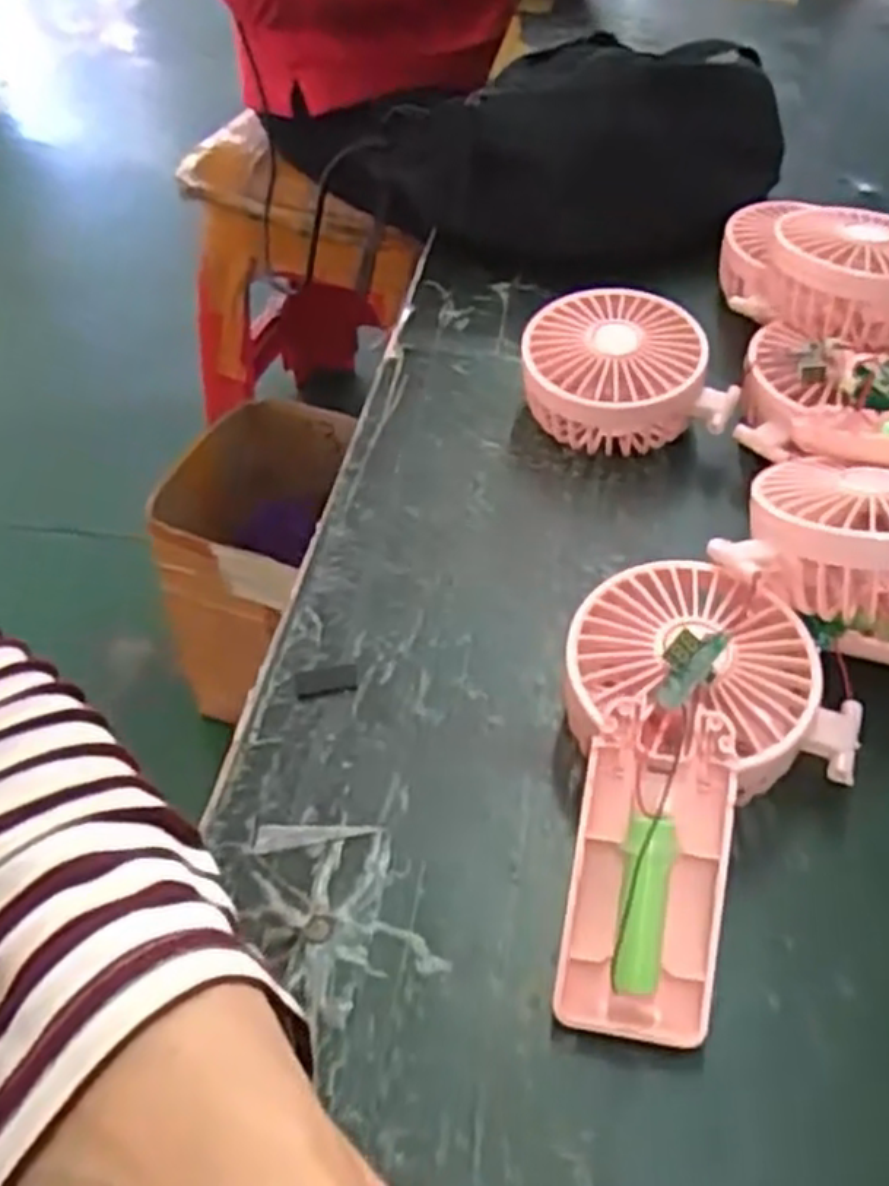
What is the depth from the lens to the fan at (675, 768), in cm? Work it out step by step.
Edge pixels: (711, 562), (690, 1049)
Real size across the line of sight: about 16.2 cm
Apparent size = sqrt((711 - 690)^2 + (1049 - 562)^2) = 487 px
Focal length: about 980 px
Depth = focal length * real size / apparent size = 980 * 16.2 / 487 = 32.6 cm
